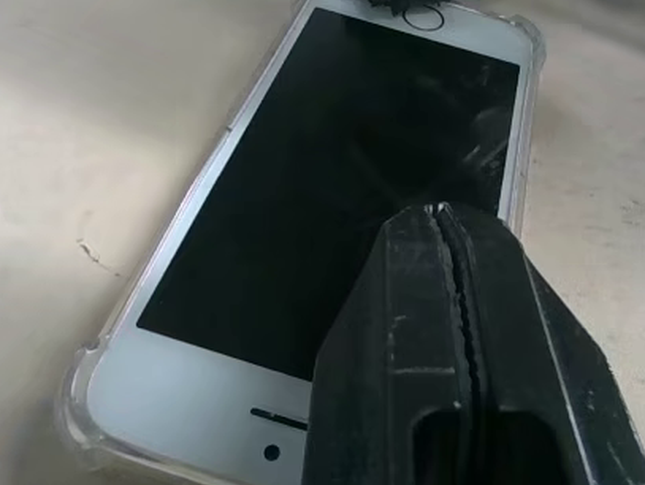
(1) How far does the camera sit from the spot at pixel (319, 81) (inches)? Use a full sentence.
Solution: Relative to the camera, the spot at pixel (319, 81) sits at a depth of 5.4 in.
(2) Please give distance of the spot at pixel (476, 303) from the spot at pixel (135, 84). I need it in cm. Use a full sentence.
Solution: The actual distance between the spot at pixel (476, 303) and the spot at pixel (135, 84) is close to 10.3 cm.
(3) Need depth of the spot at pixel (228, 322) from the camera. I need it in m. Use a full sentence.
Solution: The spot at pixel (228, 322) appears at a camera distance of 0.104 m.
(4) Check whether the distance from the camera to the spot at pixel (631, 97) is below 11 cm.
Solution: nope
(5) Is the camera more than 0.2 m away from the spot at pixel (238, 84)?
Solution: nope
